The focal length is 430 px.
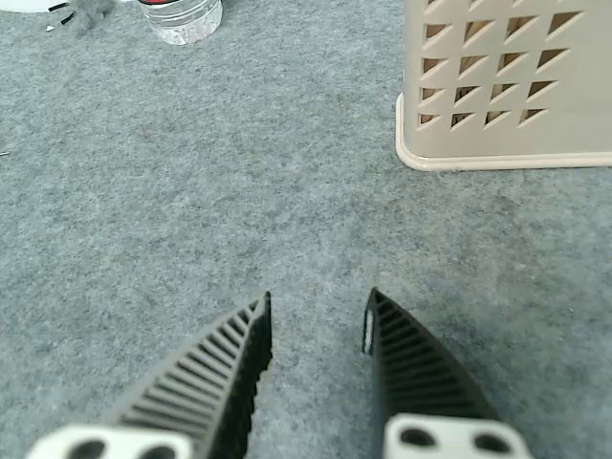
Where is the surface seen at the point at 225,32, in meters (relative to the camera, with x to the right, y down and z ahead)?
(-0.053, -0.142, 0.325)

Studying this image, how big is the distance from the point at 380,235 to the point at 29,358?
17.2cm

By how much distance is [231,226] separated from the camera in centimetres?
22.6

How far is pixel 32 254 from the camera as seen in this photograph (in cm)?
24.0

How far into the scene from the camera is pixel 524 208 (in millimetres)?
203

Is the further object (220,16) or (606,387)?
(220,16)

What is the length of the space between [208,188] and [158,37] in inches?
6.25

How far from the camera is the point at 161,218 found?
23.9cm

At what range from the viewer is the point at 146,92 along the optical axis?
0.993 feet

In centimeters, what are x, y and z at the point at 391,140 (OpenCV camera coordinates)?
(5.1, -4.6, 23.8)

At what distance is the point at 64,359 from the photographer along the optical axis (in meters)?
0.198

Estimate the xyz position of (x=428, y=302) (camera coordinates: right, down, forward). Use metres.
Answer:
(0.056, 0.033, 0.186)

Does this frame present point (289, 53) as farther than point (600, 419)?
Yes

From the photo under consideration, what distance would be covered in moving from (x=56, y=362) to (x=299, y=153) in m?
0.158

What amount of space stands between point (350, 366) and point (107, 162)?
19.7cm

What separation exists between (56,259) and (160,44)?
17.9 cm

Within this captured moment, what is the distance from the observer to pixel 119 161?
0.902 ft

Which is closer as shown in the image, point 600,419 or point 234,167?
point 600,419

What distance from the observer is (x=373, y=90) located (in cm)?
26.6

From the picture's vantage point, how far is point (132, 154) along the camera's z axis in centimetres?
27.5

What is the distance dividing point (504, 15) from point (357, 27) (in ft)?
0.495
